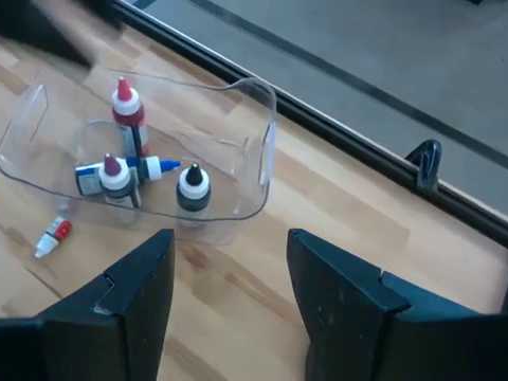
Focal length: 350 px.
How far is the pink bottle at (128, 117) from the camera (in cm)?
32.6
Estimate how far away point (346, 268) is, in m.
0.08
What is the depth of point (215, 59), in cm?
51.3
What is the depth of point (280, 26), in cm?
184.8
